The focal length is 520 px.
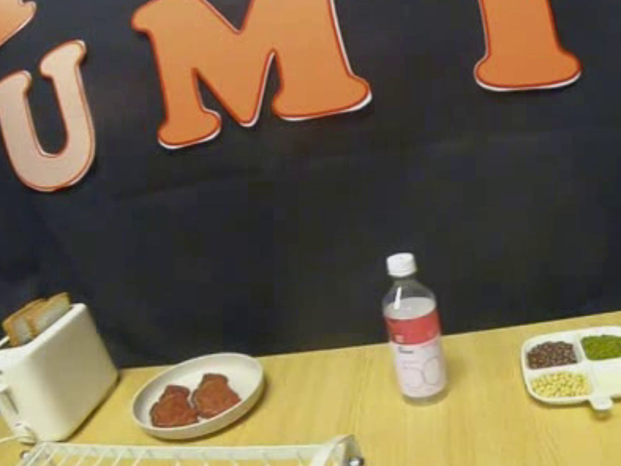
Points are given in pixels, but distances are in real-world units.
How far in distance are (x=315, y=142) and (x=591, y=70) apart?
0.41 meters

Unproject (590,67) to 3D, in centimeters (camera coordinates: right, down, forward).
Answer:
(36.7, -27.8, 60.3)

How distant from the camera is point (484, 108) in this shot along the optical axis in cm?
66.2

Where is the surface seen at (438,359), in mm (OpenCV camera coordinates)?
(136, 153, 525)

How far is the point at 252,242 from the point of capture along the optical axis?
814 mm

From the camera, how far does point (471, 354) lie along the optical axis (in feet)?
2.02

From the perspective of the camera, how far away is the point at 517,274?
708mm

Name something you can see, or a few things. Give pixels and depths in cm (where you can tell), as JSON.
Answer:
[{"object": "white toaster", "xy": [46, 370], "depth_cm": 61.8}, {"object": "clear bottle", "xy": [414, 329]}, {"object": "oval dish", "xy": [199, 395], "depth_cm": 64.1}, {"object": "divided tray", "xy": [590, 365], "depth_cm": 49.1}]

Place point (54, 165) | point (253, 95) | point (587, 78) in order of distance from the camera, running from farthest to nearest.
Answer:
point (54, 165)
point (253, 95)
point (587, 78)

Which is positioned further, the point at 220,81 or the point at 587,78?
the point at 220,81

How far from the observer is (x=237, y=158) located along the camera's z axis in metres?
0.78

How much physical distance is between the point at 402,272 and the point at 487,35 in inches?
15.95

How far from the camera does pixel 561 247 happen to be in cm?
67.8

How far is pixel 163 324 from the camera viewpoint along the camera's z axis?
91.1 cm

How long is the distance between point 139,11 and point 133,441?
2.449 ft

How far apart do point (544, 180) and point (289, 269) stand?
1.345 feet

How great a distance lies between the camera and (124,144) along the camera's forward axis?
32.81 inches
